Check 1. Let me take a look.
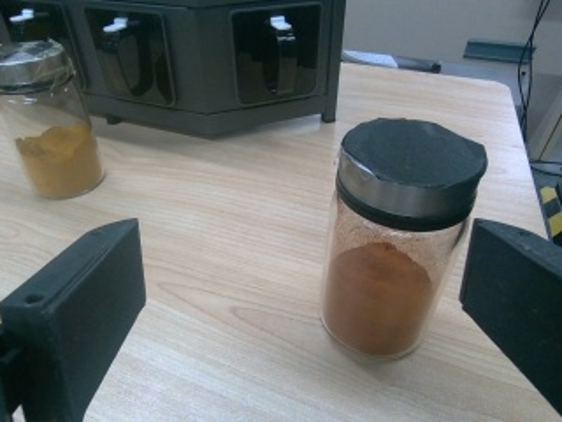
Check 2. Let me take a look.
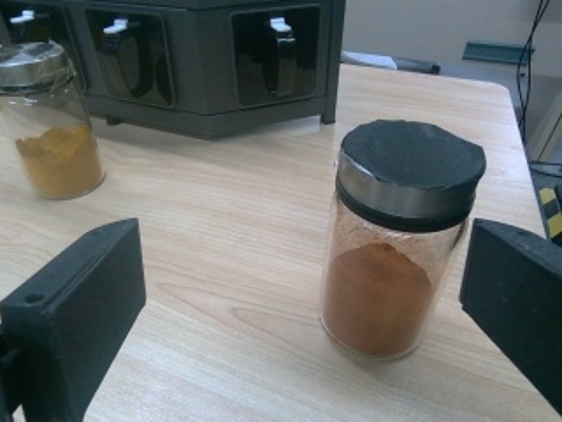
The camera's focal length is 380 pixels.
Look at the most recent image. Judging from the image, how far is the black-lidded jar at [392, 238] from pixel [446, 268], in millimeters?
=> 39
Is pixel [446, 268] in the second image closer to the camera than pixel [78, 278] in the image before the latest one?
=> no
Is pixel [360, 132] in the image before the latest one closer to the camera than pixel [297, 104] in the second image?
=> yes
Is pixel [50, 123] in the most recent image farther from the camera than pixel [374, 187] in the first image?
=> yes
